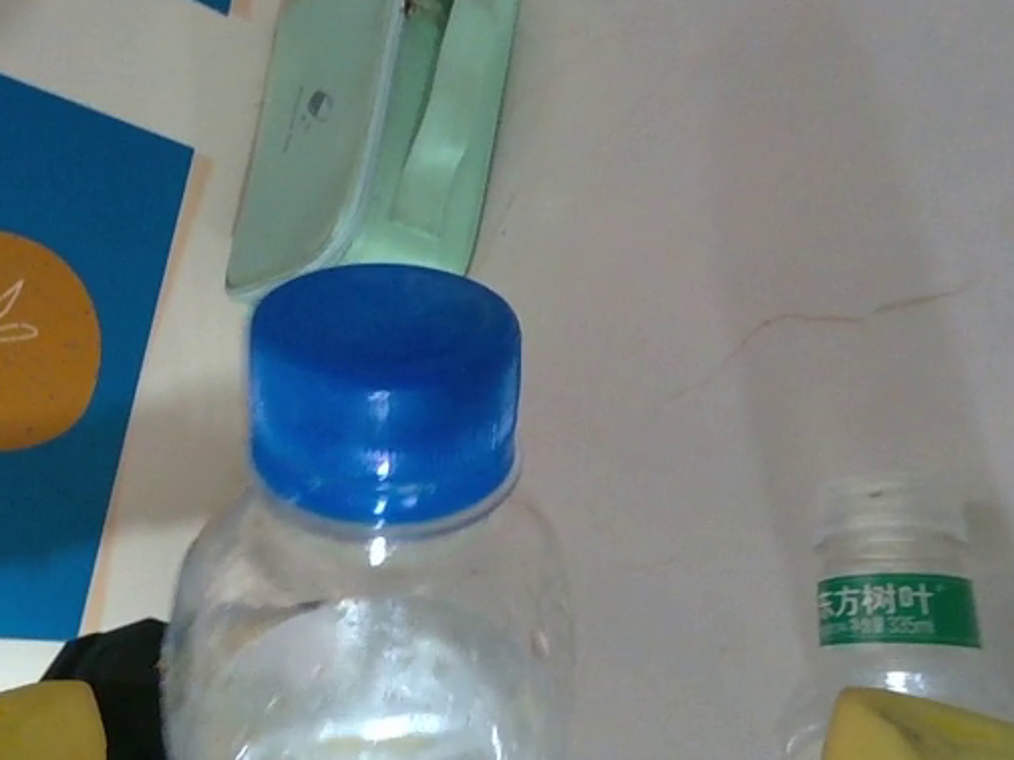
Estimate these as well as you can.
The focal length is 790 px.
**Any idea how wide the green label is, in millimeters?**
18

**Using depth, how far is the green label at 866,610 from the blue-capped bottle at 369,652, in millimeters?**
178

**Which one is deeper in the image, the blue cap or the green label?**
green label

